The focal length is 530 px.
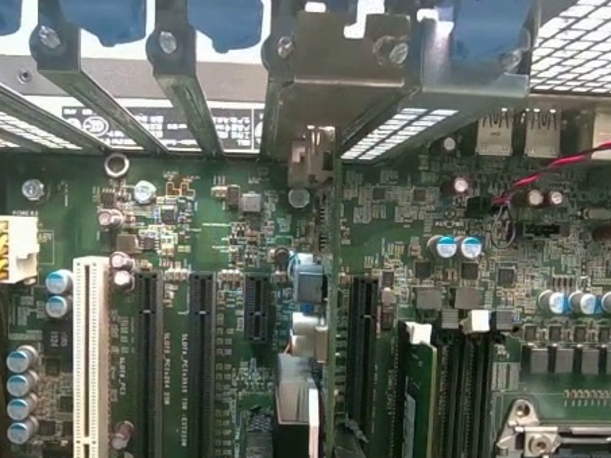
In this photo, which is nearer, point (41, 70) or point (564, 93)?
point (41, 70)

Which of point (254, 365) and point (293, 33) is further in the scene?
point (254, 365)

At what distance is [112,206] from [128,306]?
0.04m

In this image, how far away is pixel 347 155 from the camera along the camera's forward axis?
7.38 inches

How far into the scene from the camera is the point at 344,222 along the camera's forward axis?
0.21m

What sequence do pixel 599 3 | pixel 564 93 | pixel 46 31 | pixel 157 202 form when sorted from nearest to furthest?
pixel 46 31 → pixel 599 3 → pixel 564 93 → pixel 157 202

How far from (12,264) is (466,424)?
0.18 meters

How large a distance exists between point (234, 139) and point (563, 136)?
12.1 cm

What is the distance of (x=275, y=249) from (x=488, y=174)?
0.09m

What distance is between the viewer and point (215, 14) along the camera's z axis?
0.09 metres

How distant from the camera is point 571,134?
20.1 cm

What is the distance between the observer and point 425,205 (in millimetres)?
210

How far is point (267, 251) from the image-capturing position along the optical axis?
20.5 cm

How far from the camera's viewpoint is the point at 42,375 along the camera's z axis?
194mm

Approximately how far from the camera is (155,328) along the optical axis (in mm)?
193

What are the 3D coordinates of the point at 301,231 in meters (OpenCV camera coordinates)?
(-0.002, 0.001, 0.206)

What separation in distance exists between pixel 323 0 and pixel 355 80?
1.4 cm

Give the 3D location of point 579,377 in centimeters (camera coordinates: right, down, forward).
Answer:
(11.1, 6.1, 21.7)

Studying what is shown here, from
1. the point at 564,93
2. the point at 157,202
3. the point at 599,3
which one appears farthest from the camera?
the point at 157,202

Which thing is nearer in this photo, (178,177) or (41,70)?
(41,70)

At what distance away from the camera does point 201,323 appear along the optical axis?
19.8 cm

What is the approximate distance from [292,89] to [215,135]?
0.06 meters

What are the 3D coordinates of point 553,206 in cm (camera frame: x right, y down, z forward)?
(9.6, -0.8, 21.2)
